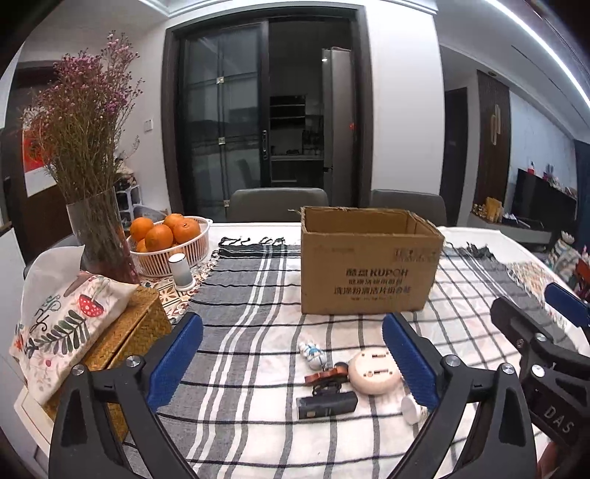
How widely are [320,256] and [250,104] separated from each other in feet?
5.059

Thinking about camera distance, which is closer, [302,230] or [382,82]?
[302,230]

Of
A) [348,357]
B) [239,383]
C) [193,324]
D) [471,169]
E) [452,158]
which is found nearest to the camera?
[193,324]

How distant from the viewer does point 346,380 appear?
257mm

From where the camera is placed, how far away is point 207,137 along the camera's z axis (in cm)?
150.3

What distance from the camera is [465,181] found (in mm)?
2280

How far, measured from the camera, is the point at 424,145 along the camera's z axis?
1.326 metres

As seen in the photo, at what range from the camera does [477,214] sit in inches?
81.36

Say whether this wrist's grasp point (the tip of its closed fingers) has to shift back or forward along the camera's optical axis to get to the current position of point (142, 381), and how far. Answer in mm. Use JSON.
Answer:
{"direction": "back", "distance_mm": 75}

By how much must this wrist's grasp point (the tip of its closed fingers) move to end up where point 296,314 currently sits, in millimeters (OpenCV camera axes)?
(7, 76, 252)

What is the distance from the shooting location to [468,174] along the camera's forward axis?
2.193 metres

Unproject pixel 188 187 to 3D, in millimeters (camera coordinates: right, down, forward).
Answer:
(-861, -528, 1700)

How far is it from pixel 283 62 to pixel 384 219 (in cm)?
363.7

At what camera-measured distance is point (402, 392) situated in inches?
9.11

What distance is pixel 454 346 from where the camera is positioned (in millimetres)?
281

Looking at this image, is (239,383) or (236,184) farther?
(236,184)

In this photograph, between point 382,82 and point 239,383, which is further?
point 382,82

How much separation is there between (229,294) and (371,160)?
4.571 ft

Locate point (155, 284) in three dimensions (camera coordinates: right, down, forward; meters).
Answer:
(-0.325, 0.080, 0.464)

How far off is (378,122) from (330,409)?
1.613m

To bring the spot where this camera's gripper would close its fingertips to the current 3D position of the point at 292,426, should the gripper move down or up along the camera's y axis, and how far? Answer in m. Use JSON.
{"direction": "down", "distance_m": 0.169}

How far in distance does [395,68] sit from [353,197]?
3.645 feet

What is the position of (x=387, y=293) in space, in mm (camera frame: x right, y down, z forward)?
(157, 70, 346)

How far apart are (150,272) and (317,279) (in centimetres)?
41.3

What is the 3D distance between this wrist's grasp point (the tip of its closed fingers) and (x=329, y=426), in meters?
0.189

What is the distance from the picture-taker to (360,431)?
0.192 metres

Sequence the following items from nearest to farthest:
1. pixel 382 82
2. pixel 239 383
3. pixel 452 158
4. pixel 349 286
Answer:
pixel 239 383, pixel 349 286, pixel 382 82, pixel 452 158
